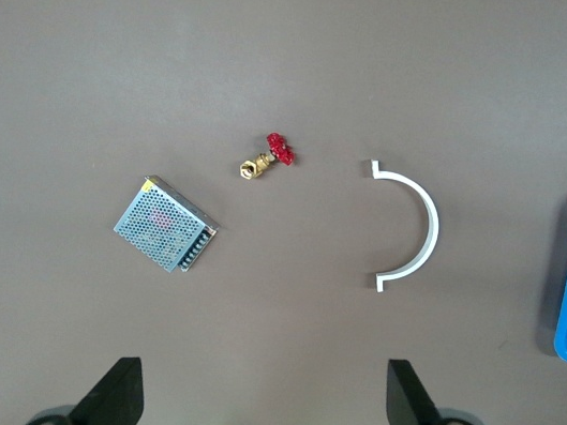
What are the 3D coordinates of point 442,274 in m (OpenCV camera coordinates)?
(0.244, 0.096, 0.632)

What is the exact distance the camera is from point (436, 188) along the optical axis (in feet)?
1.999

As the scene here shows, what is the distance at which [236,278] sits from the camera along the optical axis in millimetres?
668

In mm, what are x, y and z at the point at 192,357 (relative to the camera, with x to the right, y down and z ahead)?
(-155, 247, 702)

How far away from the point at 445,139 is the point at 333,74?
18.5 cm

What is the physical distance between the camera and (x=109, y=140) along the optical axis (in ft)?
2.119

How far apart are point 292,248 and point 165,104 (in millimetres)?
290

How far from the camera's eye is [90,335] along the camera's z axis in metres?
0.713

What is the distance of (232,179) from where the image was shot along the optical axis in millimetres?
639

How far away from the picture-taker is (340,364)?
67.7 cm

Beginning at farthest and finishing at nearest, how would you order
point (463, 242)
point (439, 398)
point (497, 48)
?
point (439, 398), point (463, 242), point (497, 48)

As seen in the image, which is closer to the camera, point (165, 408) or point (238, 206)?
point (238, 206)

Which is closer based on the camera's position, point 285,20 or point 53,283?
point 285,20

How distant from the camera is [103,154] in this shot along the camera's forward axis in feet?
2.137

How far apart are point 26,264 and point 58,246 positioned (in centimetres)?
7.0

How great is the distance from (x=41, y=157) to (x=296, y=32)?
441mm

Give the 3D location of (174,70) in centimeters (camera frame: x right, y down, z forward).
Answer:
(-16.0, -20.9, 61.7)

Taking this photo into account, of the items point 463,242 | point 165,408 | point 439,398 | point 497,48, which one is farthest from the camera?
point 165,408

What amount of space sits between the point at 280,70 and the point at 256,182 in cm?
16.7

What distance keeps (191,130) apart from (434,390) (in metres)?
0.571

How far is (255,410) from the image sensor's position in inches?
27.89

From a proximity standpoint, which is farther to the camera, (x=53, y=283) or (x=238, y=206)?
(x=53, y=283)

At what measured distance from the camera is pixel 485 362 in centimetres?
65.1
